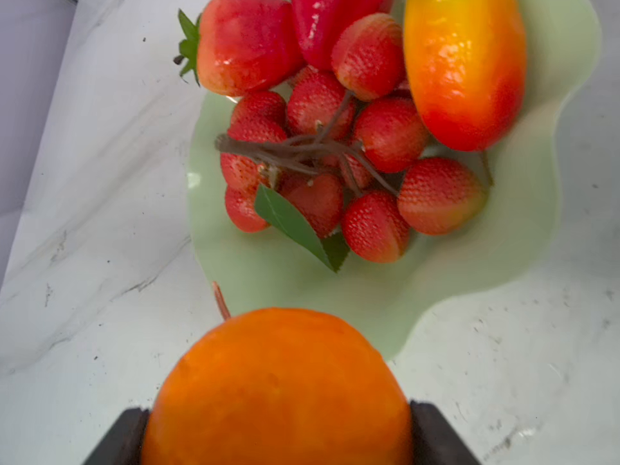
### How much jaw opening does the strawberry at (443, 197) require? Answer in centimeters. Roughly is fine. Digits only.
4

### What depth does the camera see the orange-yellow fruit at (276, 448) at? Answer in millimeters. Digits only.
74

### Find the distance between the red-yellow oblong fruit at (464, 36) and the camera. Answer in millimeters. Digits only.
166

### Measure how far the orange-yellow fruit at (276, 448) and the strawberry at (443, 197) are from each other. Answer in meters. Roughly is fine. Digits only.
0.15

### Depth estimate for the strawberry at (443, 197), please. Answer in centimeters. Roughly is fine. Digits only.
20

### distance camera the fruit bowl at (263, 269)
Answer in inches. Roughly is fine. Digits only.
10

